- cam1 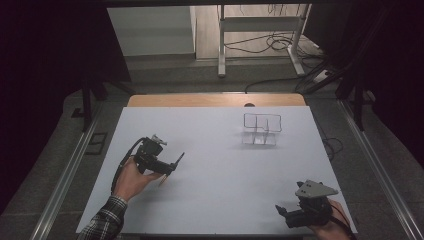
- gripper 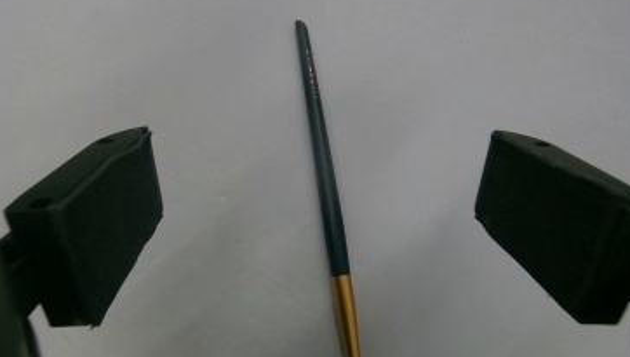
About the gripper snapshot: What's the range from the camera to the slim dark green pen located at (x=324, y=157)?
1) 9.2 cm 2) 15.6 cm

2

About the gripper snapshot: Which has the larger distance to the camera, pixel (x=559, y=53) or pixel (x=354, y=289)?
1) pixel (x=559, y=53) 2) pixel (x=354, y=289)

1

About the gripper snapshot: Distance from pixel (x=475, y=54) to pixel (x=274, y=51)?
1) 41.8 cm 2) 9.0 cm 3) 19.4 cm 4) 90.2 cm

2

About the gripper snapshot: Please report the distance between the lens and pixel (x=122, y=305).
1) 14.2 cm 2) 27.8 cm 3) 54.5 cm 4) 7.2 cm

1

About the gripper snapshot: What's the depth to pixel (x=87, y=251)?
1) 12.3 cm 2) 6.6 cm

2

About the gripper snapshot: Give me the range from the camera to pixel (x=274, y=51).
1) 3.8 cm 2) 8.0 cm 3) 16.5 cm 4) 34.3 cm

3

